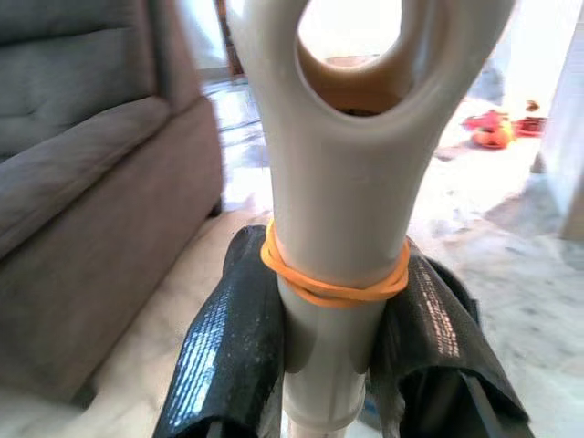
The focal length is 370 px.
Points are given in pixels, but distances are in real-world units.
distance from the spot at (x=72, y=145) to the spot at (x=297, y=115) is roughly 0.968 m
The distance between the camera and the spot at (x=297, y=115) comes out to 0.070 m.
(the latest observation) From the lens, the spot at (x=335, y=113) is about 0.071 m away.
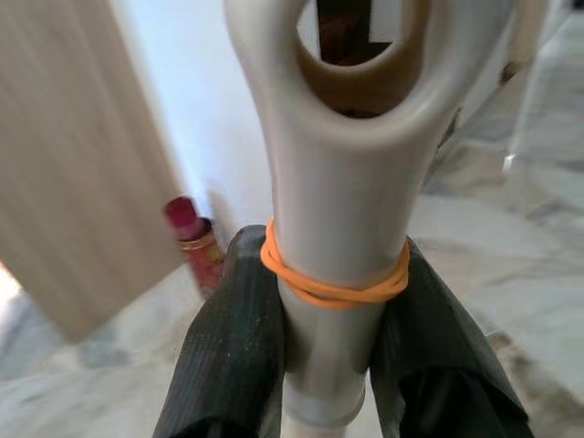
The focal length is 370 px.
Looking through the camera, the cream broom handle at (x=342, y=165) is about 0.072 m away.
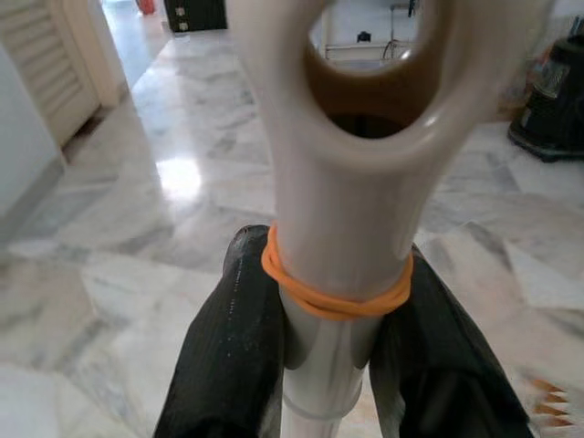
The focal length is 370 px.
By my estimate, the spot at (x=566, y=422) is 0.753 m from the camera.
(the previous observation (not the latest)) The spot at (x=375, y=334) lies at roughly 0.074 m from the camera.
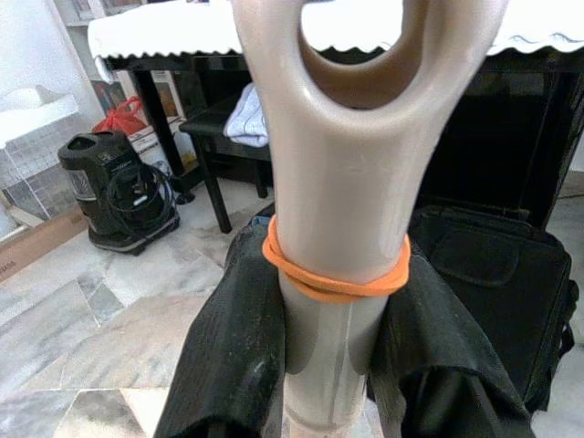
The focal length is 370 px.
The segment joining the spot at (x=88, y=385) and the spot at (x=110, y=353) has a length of 0.096 m.
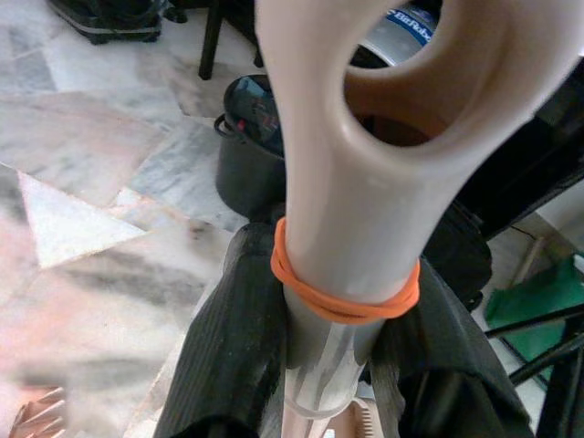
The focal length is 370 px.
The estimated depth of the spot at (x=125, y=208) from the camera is 0.903 m.
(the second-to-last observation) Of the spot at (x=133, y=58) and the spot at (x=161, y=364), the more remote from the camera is the spot at (x=133, y=58).
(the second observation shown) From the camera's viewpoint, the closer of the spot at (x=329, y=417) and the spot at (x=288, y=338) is the spot at (x=288, y=338).
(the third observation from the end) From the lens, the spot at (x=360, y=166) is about 0.065 m away.
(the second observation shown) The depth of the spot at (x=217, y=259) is 1.036 m.
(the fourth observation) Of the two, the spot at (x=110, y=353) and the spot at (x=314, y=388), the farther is the spot at (x=110, y=353).
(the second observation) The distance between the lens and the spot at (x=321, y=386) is 0.081 m.
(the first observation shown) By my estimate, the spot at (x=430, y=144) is 0.077 m from the camera.
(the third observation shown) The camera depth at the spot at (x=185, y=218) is 1.336 m.
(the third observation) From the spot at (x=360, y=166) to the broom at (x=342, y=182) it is 0.005 m.
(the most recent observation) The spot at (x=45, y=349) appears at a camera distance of 0.688 m.
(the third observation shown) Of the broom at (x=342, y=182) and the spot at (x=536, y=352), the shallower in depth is the broom at (x=342, y=182).
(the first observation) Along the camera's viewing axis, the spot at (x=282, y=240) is 0.062 m out.
